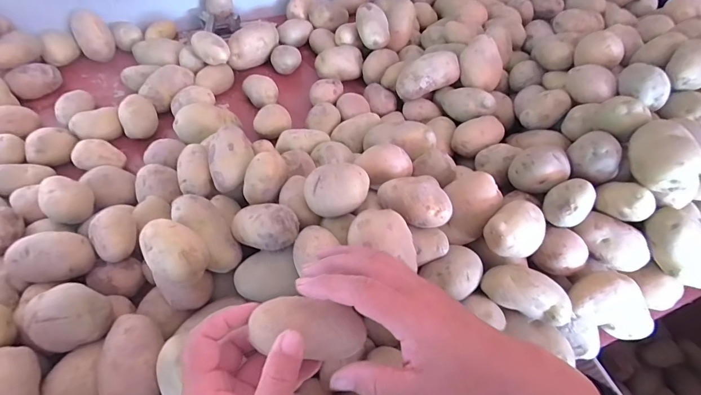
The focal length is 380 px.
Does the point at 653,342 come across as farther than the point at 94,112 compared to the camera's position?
Yes

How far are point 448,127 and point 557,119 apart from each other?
14.0cm

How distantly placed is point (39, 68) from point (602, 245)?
0.817 meters

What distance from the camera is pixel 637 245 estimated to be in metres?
0.404

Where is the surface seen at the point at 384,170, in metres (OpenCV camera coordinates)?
(0.040, -0.032, 0.437)

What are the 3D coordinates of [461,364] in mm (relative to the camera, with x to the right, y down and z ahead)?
(69, 105, 235)

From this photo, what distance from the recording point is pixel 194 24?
2.367ft

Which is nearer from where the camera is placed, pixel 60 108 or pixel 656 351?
pixel 60 108

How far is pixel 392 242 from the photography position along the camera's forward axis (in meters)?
0.336

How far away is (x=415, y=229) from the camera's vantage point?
0.382 metres

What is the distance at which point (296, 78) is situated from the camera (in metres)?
0.668

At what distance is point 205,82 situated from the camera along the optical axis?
60.3 centimetres

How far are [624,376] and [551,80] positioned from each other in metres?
0.595

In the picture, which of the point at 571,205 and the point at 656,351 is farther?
the point at 656,351

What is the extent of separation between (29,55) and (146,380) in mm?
557

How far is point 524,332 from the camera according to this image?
0.375 m

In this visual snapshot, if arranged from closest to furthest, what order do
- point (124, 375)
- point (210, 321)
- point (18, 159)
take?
1. point (210, 321)
2. point (124, 375)
3. point (18, 159)

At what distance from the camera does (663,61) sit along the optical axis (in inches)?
18.82

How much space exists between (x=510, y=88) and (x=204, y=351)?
0.567 m

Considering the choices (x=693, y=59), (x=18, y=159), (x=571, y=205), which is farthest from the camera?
(x=18, y=159)

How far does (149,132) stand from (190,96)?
80 millimetres

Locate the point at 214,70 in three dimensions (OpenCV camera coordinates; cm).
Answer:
(-22.2, -20.7, 61.1)

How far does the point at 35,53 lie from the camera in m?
0.588
